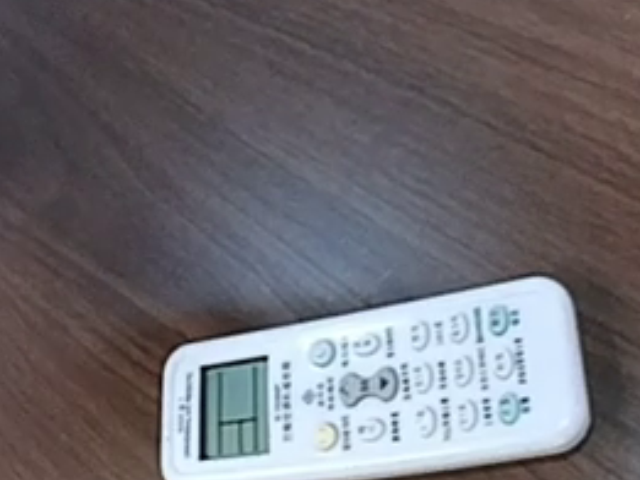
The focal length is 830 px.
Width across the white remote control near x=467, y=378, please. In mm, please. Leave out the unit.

48

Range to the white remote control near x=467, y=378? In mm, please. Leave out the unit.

221

